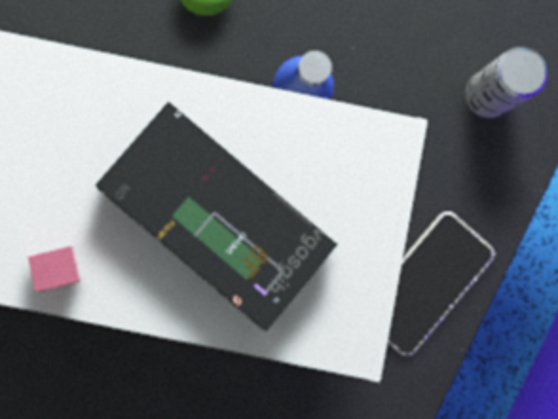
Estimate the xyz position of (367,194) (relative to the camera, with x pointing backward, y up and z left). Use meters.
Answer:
(-0.962, 0.013, -0.072)

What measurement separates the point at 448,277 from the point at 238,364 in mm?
250

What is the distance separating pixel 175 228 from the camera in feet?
2.973

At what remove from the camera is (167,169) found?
90.9 cm

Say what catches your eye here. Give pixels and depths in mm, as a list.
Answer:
- can (507, 82): 1191 mm
- phone (435, 279): 1295 mm
- box (217, 215): 910 mm
- block (54, 268): 909 mm

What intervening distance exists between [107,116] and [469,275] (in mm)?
519

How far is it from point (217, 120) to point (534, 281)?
1.097 m

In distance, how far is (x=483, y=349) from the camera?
1913 mm

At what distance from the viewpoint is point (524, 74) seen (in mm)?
1194

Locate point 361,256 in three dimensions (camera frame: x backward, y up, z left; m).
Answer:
(-0.958, -0.038, -0.067)

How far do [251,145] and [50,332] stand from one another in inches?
16.57

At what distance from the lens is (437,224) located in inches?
51.21

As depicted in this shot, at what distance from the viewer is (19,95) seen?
3.091ft

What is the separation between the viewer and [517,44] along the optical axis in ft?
4.380

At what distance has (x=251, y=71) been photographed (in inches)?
51.33
